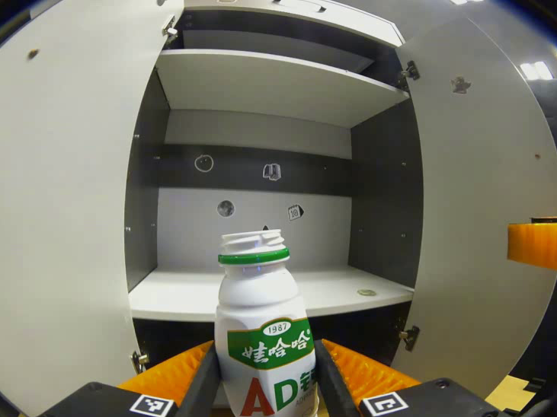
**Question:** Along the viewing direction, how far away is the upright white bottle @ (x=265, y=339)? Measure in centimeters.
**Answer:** The upright white bottle @ (x=265, y=339) sits about 9.4 centimeters away.

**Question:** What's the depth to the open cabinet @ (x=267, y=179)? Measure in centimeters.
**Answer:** The depth is 58.2 centimeters.

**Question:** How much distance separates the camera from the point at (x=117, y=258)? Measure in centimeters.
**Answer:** Depth: 22.6 centimeters.

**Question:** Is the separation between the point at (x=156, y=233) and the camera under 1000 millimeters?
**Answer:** yes

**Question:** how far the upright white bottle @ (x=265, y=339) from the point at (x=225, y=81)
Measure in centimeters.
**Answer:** They're about 50.0 centimeters apart.

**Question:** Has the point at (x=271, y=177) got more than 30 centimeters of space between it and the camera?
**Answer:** yes

